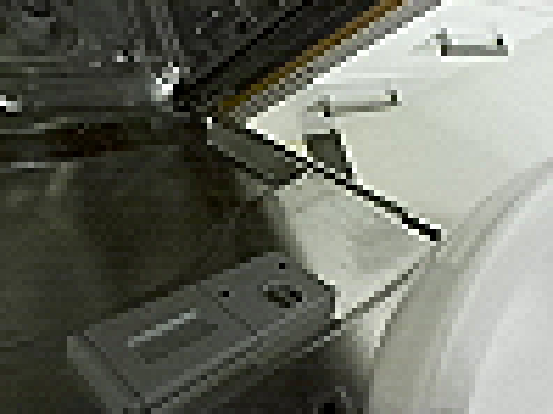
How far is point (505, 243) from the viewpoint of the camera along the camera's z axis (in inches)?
6.41

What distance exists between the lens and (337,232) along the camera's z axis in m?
0.576

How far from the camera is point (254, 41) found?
0.753 meters

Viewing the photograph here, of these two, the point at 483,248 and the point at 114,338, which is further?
the point at 114,338

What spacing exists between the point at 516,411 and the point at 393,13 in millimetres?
546

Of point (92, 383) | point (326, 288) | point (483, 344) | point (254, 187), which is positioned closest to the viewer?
point (483, 344)

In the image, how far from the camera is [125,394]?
0.978 ft

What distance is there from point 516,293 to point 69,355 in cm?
27.2

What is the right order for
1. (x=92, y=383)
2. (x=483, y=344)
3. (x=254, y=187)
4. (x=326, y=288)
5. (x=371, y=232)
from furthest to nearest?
1. (x=254, y=187)
2. (x=371, y=232)
3. (x=326, y=288)
4. (x=92, y=383)
5. (x=483, y=344)

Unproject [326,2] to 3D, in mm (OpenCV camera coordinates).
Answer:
(66, -269, 662)

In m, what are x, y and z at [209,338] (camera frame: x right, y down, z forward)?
(-0.046, 0.089, 0.347)

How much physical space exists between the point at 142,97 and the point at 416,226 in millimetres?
512

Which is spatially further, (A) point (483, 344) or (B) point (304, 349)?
(B) point (304, 349)

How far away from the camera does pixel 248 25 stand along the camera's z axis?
77.3 centimetres

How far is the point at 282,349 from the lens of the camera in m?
0.369

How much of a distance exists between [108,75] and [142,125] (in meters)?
0.142

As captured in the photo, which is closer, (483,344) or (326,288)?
(483,344)

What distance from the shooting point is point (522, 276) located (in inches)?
6.67

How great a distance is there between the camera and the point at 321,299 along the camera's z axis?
41.1 cm

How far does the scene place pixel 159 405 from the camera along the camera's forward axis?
302 mm

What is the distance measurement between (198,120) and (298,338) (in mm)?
507

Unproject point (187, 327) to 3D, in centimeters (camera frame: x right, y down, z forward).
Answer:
(-6.2, 8.3, 35.3)

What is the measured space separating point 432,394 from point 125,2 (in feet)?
2.908
